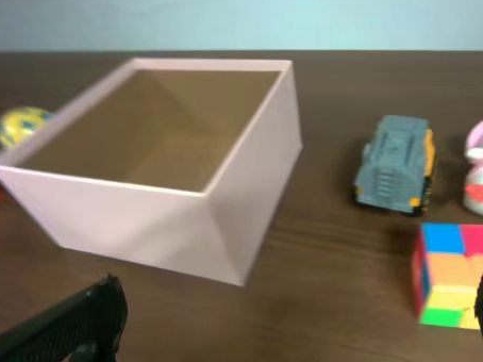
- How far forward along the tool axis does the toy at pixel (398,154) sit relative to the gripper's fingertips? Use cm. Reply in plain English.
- About 17.6 centimeters.
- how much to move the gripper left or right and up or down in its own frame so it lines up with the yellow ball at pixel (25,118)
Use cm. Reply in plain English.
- You'd move 31.5 centimeters left and 4.1 centimeters down.
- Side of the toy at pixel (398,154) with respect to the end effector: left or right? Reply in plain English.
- Right, judging by the image.
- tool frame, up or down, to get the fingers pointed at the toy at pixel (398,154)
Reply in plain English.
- The gripper should go down.
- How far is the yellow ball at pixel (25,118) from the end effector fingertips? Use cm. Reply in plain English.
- Close to 44.6 centimeters.
